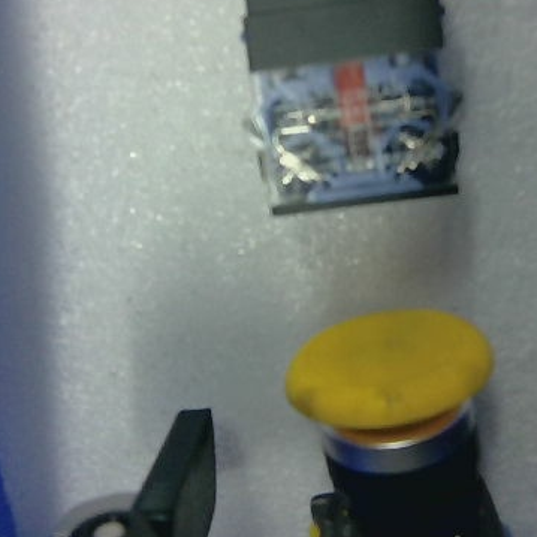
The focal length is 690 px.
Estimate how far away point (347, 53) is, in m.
0.116
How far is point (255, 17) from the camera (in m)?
0.116
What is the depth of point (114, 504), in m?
0.114
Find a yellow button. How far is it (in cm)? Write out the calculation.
Position in the image: (379, 371)
Endpoints: (285, 388), (492, 351)
Size in the image = √((492 - 285)² + (388 - 351)²) = 210 px
Real size ≈ 4.1 cm
Depth = focal length × real size / size in the image = 690 × 4.1 / 210 = 13.5 cm
